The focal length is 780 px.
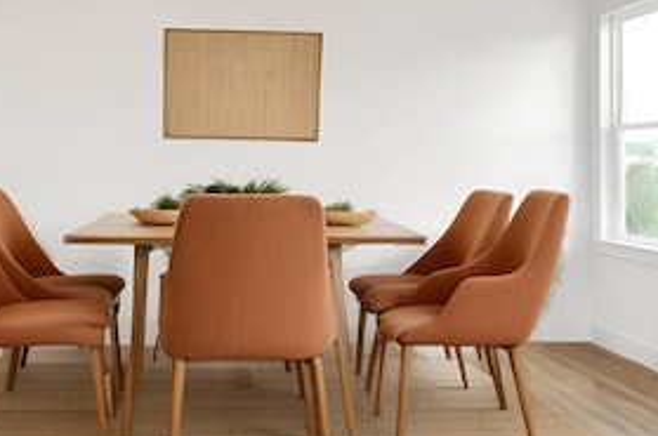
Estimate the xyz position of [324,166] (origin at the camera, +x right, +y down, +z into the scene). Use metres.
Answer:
(-0.05, -0.34, 5.02)

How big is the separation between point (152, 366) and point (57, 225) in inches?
45.6

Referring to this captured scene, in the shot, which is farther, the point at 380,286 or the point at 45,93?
the point at 45,93

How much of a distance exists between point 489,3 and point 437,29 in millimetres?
360

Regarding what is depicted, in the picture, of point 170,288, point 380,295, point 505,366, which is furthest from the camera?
point 505,366

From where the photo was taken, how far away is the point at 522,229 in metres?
3.43

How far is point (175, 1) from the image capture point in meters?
4.77

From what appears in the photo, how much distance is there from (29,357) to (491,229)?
2.59 m

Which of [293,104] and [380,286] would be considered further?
[293,104]

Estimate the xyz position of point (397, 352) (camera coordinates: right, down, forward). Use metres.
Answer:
(0.36, 0.77, 4.71)

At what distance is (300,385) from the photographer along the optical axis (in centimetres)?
376

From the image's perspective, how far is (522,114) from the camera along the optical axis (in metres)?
5.21

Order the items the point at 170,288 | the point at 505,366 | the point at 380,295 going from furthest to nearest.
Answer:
the point at 505,366 > the point at 380,295 > the point at 170,288

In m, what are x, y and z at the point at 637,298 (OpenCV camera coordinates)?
(1.67, 0.43, 4.83)

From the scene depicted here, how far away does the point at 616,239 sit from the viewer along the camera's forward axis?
5.18m

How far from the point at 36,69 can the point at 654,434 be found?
376 cm

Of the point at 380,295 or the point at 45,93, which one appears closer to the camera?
the point at 380,295

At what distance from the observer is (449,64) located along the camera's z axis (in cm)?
511

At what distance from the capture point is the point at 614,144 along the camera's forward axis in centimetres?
515

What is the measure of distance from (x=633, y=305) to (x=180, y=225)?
127 inches

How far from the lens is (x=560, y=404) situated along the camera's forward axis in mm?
3852

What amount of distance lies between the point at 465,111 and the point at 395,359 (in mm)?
1644

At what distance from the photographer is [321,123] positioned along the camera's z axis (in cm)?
500
